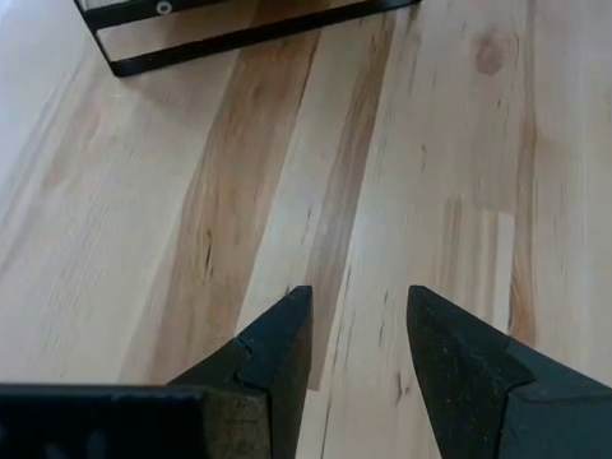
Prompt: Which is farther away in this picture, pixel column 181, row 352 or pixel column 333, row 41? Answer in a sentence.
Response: Of pixel column 181, row 352 and pixel column 333, row 41, the one with the larger depth is pixel column 333, row 41.

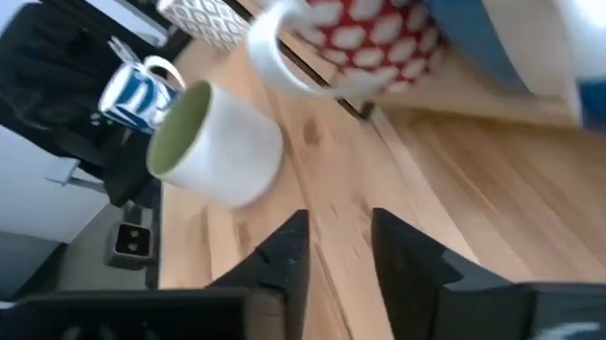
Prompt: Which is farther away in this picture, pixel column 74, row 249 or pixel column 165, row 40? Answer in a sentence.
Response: Of pixel column 74, row 249 and pixel column 165, row 40, the one with the larger depth is pixel column 74, row 249.

